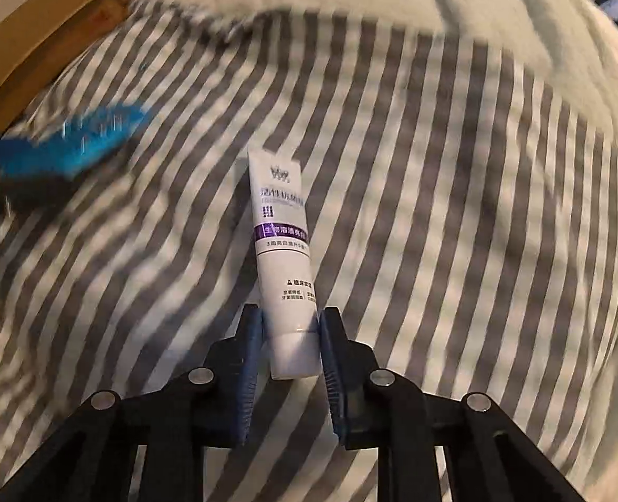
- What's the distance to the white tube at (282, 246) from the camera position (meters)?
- 0.132 meters from the camera.
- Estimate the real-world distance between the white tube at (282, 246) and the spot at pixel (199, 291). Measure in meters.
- That's roughly 0.044 meters.
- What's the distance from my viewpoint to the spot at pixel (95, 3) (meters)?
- 0.163 meters, roughly.
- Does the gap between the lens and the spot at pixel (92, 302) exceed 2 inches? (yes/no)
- yes
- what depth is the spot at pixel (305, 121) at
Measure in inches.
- 6.7 inches from the camera.
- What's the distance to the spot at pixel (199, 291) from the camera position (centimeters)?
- About 13.8 centimeters from the camera.
